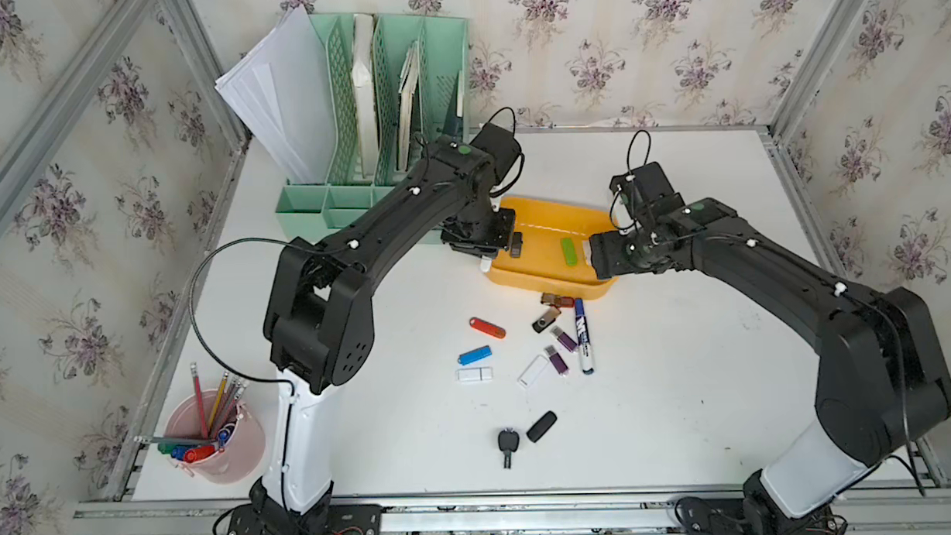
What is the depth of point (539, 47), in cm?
113.0
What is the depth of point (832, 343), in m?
0.461
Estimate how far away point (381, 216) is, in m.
0.577
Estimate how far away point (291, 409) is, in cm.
57.3
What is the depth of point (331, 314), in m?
0.515
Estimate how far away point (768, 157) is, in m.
1.211
